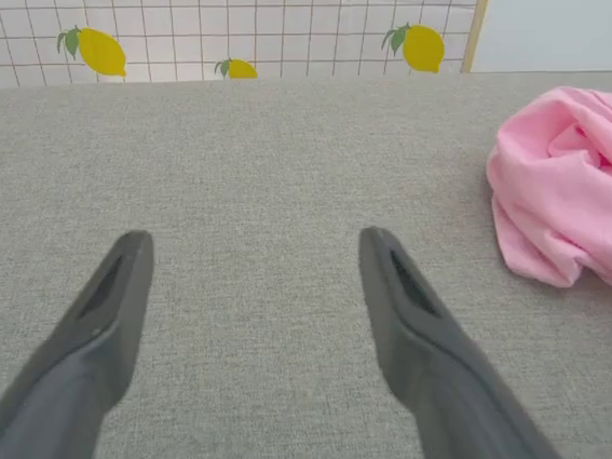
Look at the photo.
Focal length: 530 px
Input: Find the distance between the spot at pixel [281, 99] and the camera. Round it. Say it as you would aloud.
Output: forty-three centimetres
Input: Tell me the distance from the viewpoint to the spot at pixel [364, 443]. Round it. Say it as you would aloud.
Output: twenty-one centimetres
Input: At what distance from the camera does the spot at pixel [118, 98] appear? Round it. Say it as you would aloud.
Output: forty-two centimetres
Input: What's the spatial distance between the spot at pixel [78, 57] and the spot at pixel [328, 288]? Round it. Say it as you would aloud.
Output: eighty-four centimetres
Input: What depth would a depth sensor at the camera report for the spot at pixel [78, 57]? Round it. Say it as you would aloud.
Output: ninety centimetres
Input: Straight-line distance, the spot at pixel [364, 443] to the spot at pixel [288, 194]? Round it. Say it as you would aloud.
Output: fifteen centimetres
